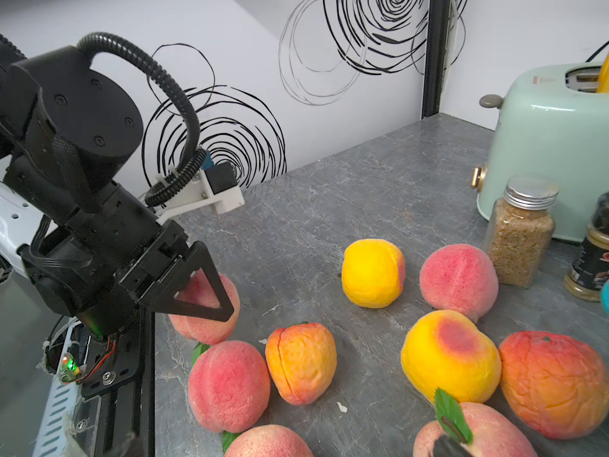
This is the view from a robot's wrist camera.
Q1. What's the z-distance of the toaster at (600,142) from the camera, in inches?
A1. It's about 11.6 inches away.

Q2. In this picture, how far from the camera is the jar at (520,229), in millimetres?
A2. Its depth is about 303 millimetres.

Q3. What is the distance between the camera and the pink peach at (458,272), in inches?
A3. The depth is 11.7 inches.

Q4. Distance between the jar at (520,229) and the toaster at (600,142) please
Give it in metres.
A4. ~0.110 metres

